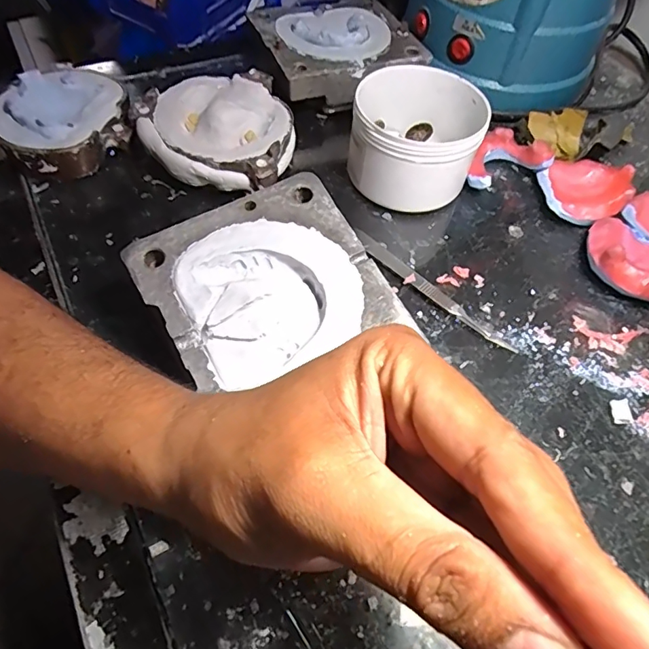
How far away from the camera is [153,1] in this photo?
0.459m

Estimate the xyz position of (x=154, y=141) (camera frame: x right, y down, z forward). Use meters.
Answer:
(-0.117, -0.126, 0.332)

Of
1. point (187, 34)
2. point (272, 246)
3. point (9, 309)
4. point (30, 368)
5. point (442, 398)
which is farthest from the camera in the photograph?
point (187, 34)

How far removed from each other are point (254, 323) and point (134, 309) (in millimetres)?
103

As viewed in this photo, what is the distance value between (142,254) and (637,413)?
28.9 cm

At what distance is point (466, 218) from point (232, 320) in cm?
20.9

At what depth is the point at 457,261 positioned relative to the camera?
33.2 centimetres

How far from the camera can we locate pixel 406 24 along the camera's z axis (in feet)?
1.385

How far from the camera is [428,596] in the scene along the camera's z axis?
0.097 meters

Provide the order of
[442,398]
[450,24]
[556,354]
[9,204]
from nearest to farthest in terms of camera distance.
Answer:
1. [442,398]
2. [556,354]
3. [9,204]
4. [450,24]

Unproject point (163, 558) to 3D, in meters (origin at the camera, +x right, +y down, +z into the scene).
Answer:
(-0.075, 0.109, 0.222)

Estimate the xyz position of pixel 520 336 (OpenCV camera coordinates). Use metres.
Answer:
(0.122, 0.007, 0.302)

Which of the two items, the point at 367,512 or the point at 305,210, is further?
the point at 305,210

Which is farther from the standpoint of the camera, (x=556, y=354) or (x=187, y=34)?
(x=187, y=34)

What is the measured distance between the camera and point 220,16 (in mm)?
492

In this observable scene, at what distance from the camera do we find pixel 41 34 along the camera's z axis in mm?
785

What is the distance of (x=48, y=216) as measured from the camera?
33.3 cm

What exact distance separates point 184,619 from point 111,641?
0.100ft

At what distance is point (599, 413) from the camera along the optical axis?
0.914 ft

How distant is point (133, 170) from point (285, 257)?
179 millimetres

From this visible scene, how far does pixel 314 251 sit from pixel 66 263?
0.558 ft

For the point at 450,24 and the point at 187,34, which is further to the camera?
the point at 187,34

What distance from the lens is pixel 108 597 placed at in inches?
8.33
